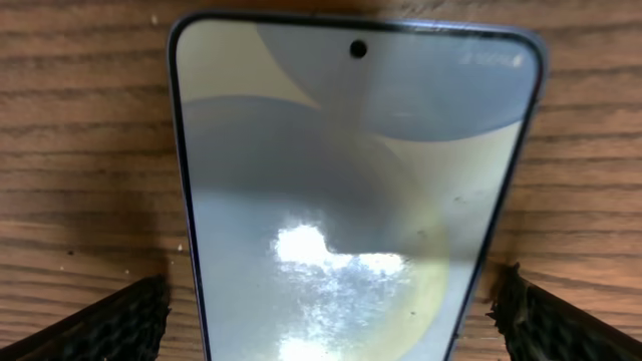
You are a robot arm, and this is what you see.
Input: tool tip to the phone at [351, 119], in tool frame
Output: 0.7 centimeters to the right, 5.3 centimeters up, 0.1 centimeters back
